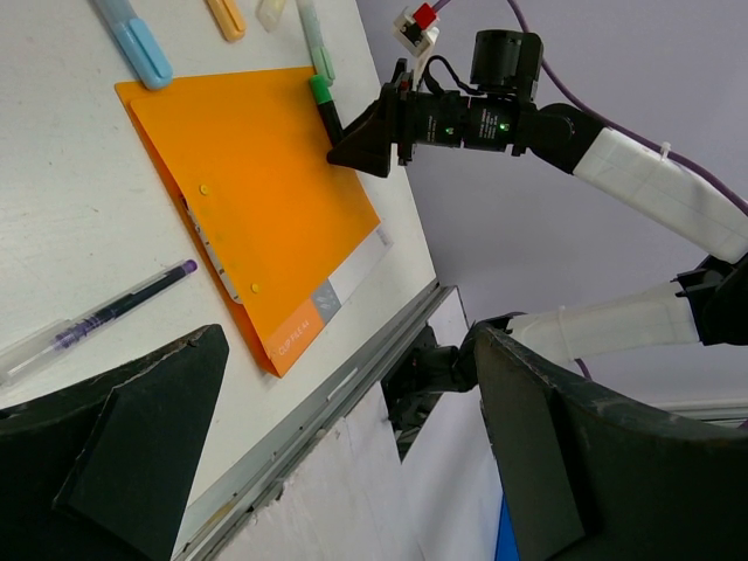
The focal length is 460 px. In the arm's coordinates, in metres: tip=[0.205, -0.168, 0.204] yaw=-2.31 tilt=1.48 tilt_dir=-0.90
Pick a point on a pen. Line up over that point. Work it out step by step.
Pen: at (40, 350)
Going straight down, the gripper lands at: (34, 402)
Gap right in the picture ≈ -0.007 m
Gap up in the picture ≈ 0.025 m
Picture right, in the arm's axes = (cos(yaw), sin(yaw)) = (cos(-2.31), sin(-2.31)) = (-0.674, -0.739)
Picture up, in the arm's axes = (-sin(yaw), cos(yaw)) = (0.739, -0.674)
Move = gap right × picture right + gap up × picture up = -0.007 × (-0.674, -0.739) + 0.025 × (0.739, -0.674) = (0.023, -0.012) m
Goal = tip + move = (0.205, -0.168) + (0.023, -0.012) = (0.228, -0.180) m
Distance to move = √(0.023² + (-0.012)²) = 0.026 m
Lined up before the move (within 0.02 m)? 0.026 ≥ 0.02, so no
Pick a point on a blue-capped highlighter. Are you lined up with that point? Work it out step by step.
Blue-capped highlighter: at (131, 32)
Going straight down, the gripper lands at: (34, 402)
Gap right in the picture ≈ -0.033 m, after correcting for the viewing angle (in raw pixels, the point is right of the landing spot)
Gap up in the picture ≈ 0.245 m
Picture right, in the arm's axes = (cos(yaw), sin(yaw)) = (cos(-2.31), sin(-2.31)) = (-0.674, -0.739)
Picture up, in the arm's axes = (-sin(yaw), cos(yaw)) = (0.739, -0.674)
Move = gap right × picture right + gap up × picture up = -0.033 × (-0.674, -0.739) + 0.245 × (0.739, -0.674) = (0.203, -0.141) m
Goal = tip + move = (0.205, -0.168) + (0.203, -0.141) = (0.408, -0.309) m
Distance to move = √(0.203² + (-0.141)²) = 0.247 m
Lined up (within 0.02 m)? 0.247 ≥ 0.02, so no
